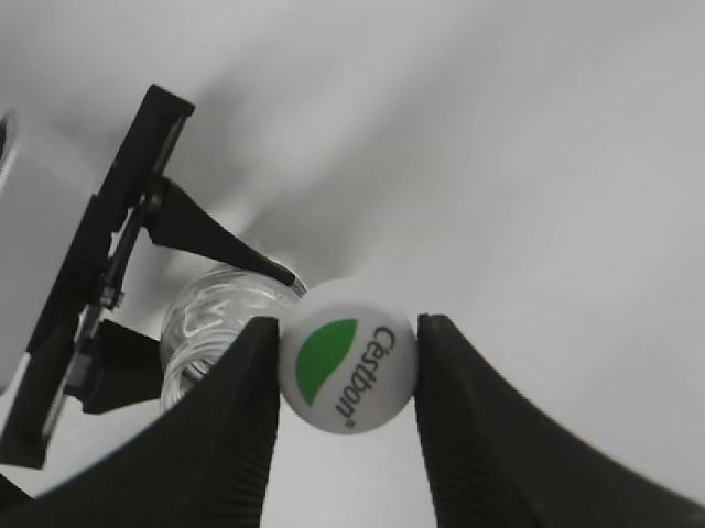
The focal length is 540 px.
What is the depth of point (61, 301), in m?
0.200
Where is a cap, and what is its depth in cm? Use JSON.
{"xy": [349, 371], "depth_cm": 11.6}
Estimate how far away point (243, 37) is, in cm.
30.9
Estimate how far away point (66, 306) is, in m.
0.204
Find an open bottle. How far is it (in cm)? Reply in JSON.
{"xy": [221, 319], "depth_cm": 20.4}
